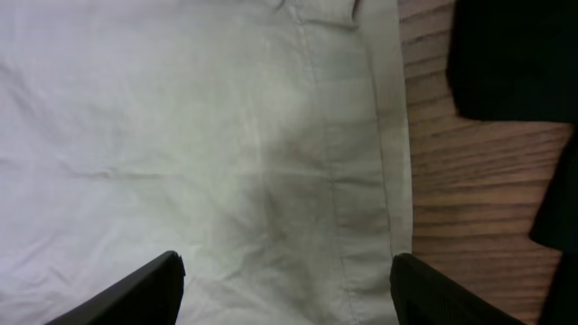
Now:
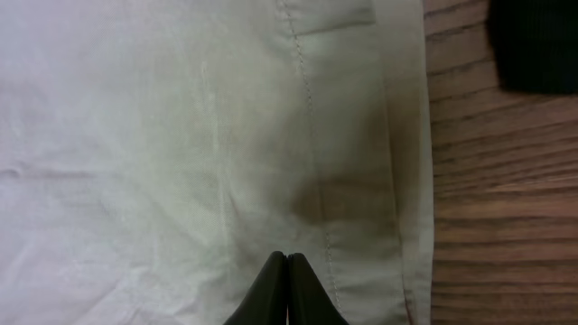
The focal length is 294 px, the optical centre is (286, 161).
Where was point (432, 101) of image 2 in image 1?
[410, 124]
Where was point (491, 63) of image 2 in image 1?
[450, 98]
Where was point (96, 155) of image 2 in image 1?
[162, 161]
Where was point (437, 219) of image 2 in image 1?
[415, 206]
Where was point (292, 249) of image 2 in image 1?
[312, 229]
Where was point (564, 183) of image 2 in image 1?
[501, 180]
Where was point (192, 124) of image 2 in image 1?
[238, 138]
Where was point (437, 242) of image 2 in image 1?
[416, 222]
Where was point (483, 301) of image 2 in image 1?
[449, 265]
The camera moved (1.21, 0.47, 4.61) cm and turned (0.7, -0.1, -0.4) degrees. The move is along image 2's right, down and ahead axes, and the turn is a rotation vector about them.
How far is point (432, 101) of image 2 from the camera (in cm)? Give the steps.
Same point in image 1: (410, 124)
Lens distortion: small
With the camera's turn undone = (410, 124) rotated by (-0.7, 0.1, 0.4) degrees = (411, 128)
Parallax in y = 128 - 101 = 27 px
Pixels from centre = 128 - 161 = -33 px
Depth = (focal length · move down - pixels from centre · move ahead) / parallax = (294 · 0.47 - (-33) · 4.61) / 27 = (138.18 - (-152.13)) / 27 = 290.31 / 27 = 10.8 cm
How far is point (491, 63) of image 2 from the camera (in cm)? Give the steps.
Same point in image 1: (450, 98)
Lens distortion: small
With the camera's turn undone = (450, 98) rotated by (-0.7, 0.1, 0.4) degrees = (451, 103)
Parallax in x = 451 - 491 = -40 px
Pixels from centre = 451 - 286 = 165 px
Depth = (focal length · move right - pixels from centre · move ahead) / parallax = (294 · 1.21 - 165 · 4.61) / (-40) = (355.74 - 760.65) / (-40) = -404.91 / (-40) = 10.1 cm
